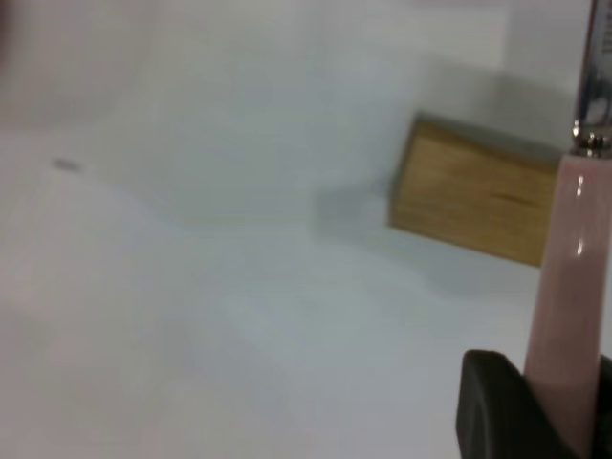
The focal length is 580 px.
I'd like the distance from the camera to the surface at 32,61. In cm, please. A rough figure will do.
Its depth is about 21 cm.
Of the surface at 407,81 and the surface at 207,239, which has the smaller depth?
The surface at 407,81 is nearer the lens.
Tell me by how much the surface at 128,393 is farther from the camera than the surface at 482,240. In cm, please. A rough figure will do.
The surface at 128,393 sits 8 cm further back.
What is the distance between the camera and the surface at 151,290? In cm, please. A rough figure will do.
Estimated at 24 cm.
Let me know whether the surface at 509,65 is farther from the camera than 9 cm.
Yes
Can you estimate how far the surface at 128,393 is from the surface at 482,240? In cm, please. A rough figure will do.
Approximately 17 cm.
